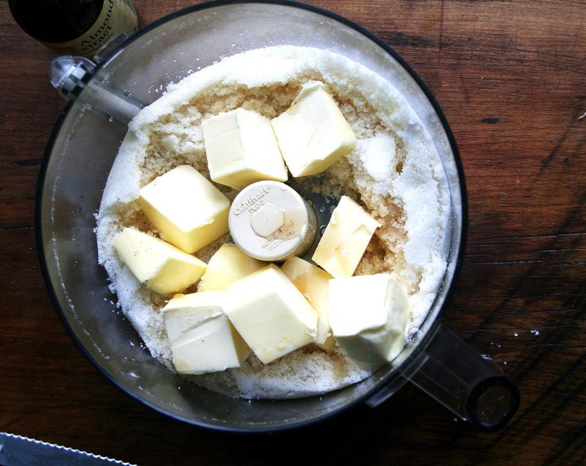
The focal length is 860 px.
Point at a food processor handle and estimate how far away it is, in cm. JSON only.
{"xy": [466, 381], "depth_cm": 38.4}
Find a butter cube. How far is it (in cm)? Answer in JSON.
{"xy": [271, 314], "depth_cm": 41.5}
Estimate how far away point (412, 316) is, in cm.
41.9
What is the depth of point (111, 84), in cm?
42.9
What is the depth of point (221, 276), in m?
0.442
